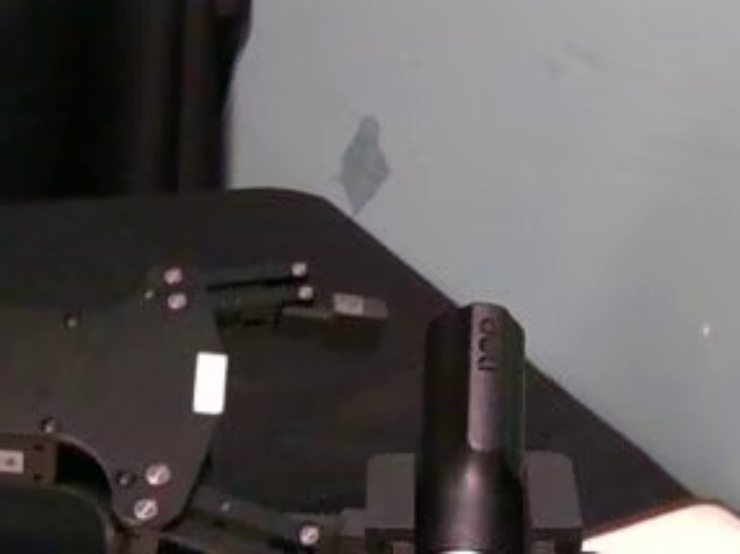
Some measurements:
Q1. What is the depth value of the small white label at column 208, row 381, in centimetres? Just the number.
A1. 29.3

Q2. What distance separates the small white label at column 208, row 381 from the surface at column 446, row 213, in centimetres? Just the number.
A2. 40.1

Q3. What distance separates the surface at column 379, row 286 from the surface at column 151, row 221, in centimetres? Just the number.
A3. 17.0

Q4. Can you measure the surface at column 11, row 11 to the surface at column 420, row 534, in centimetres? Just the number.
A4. 82.6

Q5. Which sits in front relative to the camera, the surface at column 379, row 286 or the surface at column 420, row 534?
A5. surface at column 420, row 534

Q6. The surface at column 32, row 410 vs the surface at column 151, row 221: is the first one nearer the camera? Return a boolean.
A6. True

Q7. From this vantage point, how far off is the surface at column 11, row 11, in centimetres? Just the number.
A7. 87.4

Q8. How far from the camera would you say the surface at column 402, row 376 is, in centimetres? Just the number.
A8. 57.3

